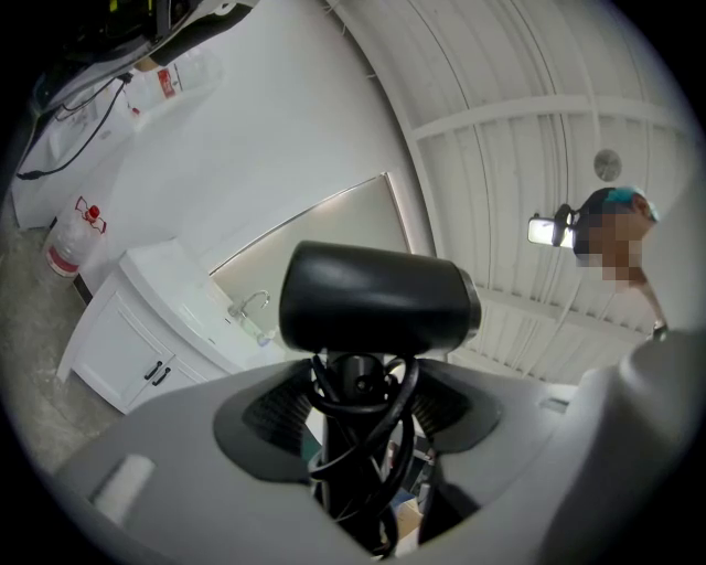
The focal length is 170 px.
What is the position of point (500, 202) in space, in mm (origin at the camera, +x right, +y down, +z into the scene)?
(1323, -714, 1135)

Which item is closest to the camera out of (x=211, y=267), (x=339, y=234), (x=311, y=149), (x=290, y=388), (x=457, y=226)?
(x=290, y=388)

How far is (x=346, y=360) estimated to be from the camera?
9.9 cm

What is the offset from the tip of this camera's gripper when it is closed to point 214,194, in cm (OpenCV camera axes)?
(-75.9, -52.0, 57.1)

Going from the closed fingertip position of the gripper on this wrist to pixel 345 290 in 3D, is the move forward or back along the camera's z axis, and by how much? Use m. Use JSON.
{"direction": "back", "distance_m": 0.022}

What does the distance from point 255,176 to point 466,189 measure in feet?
5.691

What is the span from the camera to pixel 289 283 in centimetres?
8.7

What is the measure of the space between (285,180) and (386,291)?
3.647ft

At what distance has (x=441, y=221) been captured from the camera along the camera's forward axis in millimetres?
1591

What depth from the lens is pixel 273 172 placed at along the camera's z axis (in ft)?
2.751

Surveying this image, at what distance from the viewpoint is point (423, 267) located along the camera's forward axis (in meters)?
0.101

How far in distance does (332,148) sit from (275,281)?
1050mm

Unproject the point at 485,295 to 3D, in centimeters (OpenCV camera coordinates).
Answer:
(160.8, 17.1, 171.8)

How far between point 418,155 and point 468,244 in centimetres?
106.5

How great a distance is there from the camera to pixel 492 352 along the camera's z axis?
214.0cm

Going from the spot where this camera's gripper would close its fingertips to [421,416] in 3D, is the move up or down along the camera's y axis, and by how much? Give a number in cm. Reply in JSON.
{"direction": "down", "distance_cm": 3.2}

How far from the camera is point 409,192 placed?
4.960ft

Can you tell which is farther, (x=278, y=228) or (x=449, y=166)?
(x=449, y=166)

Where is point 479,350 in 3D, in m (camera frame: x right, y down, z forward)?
(2.151, 1.192, 2.345)

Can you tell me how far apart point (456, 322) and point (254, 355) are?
108.3 cm

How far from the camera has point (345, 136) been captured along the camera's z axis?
3.421 feet

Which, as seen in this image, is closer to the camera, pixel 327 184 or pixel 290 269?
pixel 290 269

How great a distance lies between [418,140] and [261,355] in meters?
2.112

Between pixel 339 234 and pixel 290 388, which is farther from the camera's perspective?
pixel 339 234

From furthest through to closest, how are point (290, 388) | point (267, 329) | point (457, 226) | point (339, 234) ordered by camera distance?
1. point (457, 226)
2. point (339, 234)
3. point (267, 329)
4. point (290, 388)

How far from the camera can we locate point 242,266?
0.956 meters

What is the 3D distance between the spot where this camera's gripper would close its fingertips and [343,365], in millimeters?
19
